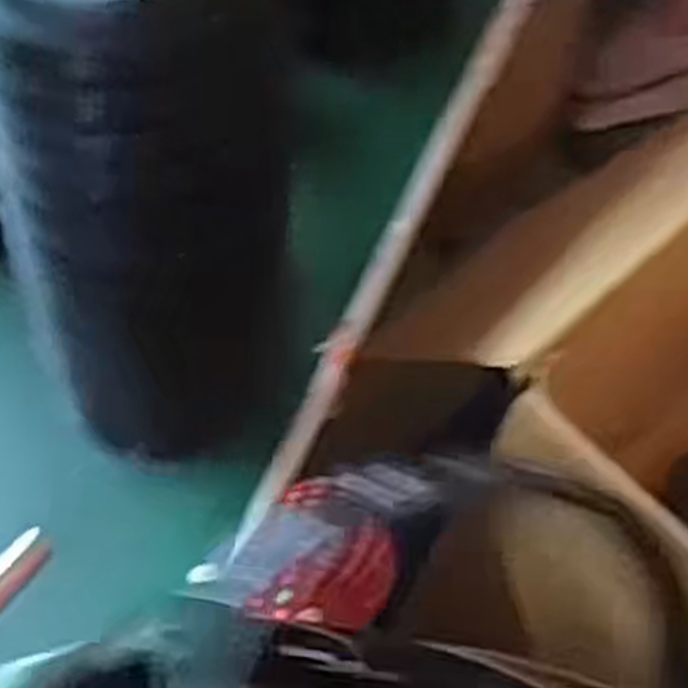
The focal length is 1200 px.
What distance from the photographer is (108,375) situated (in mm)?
578

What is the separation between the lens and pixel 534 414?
686 mm

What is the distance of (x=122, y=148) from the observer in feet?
1.625

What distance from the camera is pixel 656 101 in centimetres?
177.4

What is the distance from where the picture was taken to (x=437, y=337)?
0.852 metres

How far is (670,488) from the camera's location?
3.558 feet

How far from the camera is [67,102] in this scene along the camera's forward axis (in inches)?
18.09

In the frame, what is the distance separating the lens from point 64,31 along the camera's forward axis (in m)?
0.436

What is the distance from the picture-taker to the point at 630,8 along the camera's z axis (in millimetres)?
1740

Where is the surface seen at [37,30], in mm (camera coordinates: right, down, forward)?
(-108, -109, 433)
